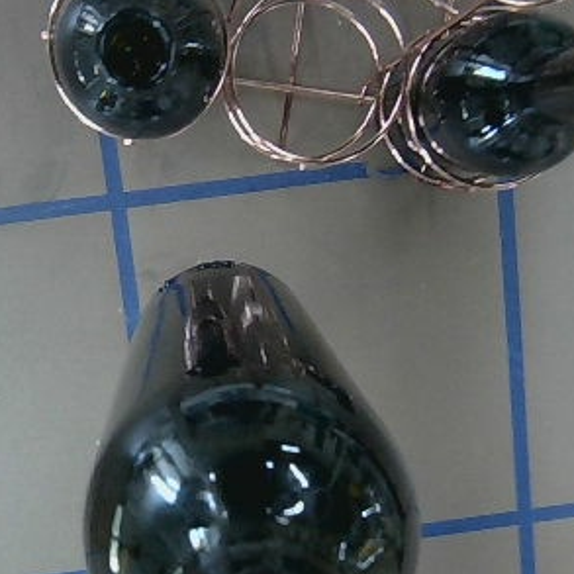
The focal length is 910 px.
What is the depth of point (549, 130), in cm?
37.5
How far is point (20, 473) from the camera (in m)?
0.580
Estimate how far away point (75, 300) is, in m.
0.562
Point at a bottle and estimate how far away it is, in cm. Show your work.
Position in the image: (512, 91)
Edges: (479, 18), (562, 160)
Size in the image = √((562 − 479)² + (160 − 18)²) = 164 px
Physical size ≈ 7.1 cm
Depth = focal length × physical size ÷ size in the image = 910 × 7.1 ÷ 164 = 39.4 cm
